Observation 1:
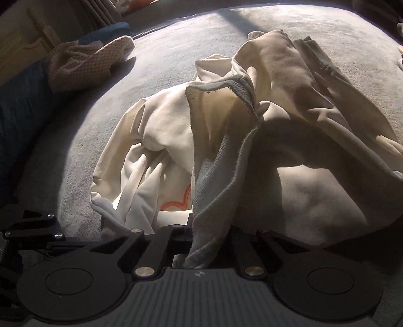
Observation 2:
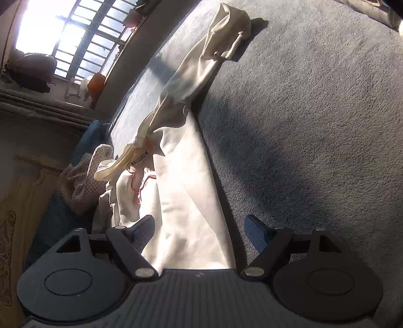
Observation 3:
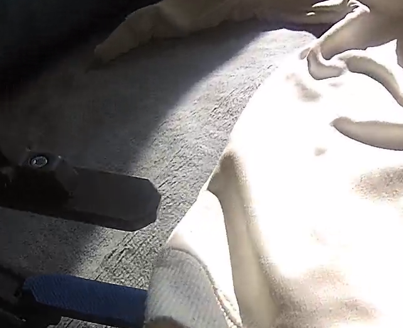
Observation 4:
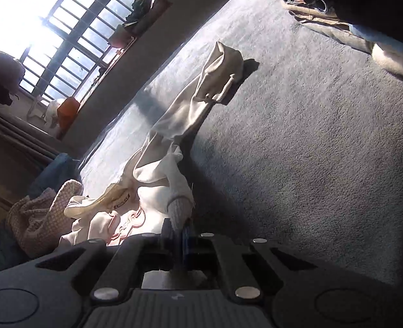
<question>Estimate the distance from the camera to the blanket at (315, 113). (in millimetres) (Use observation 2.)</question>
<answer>168</answer>
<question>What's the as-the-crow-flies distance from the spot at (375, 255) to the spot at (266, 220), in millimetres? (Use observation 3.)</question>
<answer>50</answer>
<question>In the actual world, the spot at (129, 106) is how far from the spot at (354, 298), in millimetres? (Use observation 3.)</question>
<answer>306</answer>
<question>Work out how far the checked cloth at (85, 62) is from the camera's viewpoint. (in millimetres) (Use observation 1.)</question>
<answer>449</answer>
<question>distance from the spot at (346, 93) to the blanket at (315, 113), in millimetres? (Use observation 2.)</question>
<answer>45</answer>
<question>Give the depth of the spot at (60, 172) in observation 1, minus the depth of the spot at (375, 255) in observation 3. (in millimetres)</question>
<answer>161</answer>
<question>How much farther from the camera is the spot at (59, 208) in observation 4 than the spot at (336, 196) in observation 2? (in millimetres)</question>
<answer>567</answer>
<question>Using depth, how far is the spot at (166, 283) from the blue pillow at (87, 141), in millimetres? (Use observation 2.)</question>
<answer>1126</answer>
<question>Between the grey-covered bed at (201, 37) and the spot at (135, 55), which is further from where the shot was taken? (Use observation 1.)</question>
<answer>spot at (135, 55)</answer>
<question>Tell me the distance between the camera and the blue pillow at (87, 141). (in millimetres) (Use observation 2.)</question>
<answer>946</answer>
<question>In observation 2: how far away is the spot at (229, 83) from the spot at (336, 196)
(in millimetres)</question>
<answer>239</answer>
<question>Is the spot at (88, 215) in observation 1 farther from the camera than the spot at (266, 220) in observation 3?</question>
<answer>Yes.</answer>
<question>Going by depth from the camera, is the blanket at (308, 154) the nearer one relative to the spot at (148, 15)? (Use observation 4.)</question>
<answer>Yes.</answer>
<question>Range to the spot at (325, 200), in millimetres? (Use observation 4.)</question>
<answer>222</answer>
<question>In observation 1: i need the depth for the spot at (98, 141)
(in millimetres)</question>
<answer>327</answer>
